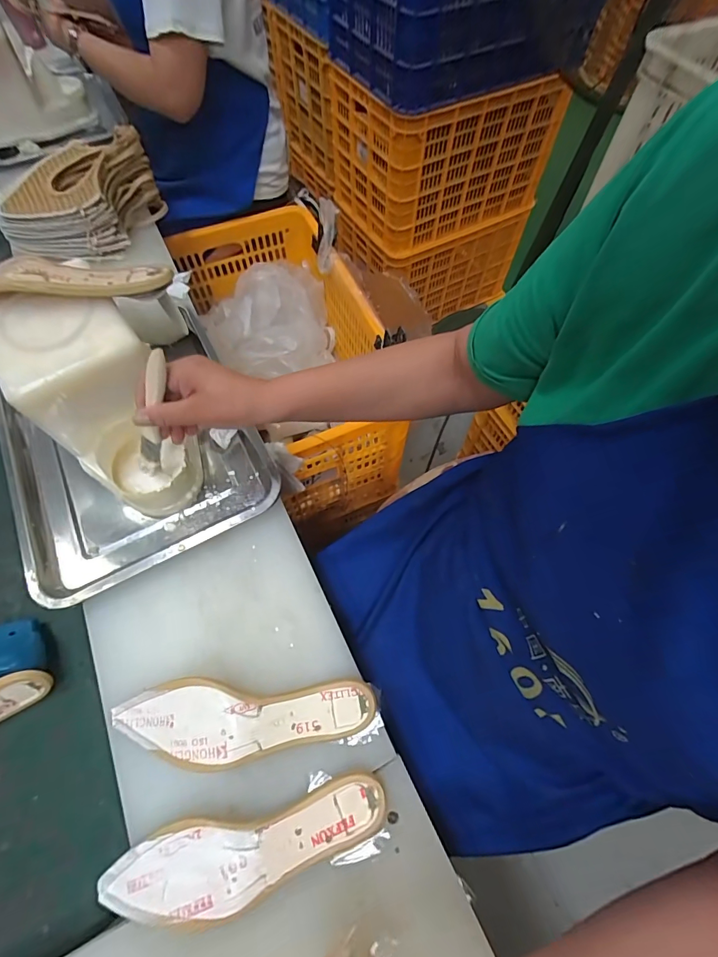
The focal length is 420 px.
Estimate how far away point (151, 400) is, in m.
0.407
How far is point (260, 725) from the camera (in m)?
0.377
